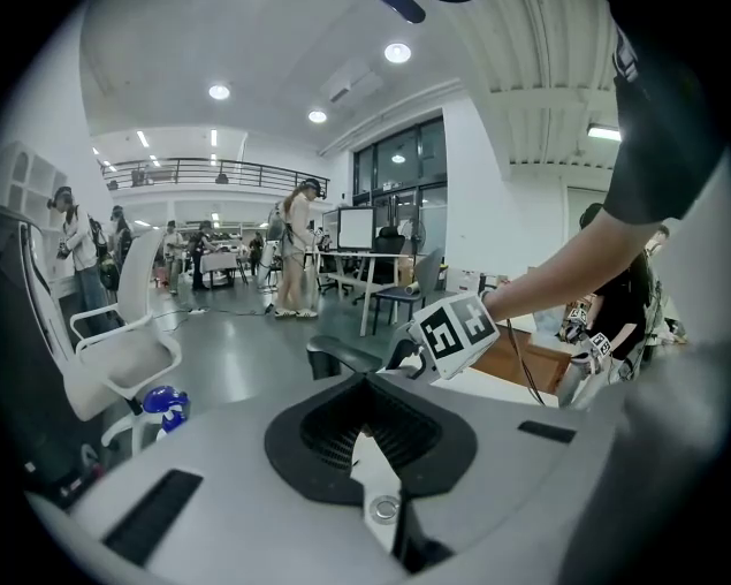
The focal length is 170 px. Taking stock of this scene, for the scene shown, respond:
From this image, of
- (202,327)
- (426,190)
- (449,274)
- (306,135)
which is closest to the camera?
(202,327)

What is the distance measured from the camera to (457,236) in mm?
3337

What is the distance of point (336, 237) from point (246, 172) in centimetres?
538.2

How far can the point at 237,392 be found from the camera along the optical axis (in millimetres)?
828

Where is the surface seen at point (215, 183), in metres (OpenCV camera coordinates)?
(-4.517, -3.290, 3.706)

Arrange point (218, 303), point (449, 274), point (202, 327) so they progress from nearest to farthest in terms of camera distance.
1. point (202, 327)
2. point (218, 303)
3. point (449, 274)

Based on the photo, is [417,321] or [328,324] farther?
[328,324]

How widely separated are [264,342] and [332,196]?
621.7cm

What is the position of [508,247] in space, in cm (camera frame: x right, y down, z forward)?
(270.5, -85.1, 270.2)

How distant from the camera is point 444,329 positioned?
19.4 cm

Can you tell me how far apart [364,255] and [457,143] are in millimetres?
3750

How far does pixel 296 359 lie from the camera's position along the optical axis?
121.9 centimetres

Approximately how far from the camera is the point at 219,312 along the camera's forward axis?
1.911 m

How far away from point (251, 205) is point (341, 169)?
3374 mm

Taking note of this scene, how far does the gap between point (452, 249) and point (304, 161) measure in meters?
5.859

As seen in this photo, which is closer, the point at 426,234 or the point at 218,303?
the point at 218,303

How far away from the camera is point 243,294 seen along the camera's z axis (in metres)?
2.796

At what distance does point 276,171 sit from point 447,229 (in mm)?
5588

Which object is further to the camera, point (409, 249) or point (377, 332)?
point (409, 249)

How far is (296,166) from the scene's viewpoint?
5.076 meters

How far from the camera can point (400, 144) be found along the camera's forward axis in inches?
164.09

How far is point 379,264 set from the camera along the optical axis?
2.398 meters

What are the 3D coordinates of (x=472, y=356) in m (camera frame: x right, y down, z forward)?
(0.121, 0.072, 0.172)
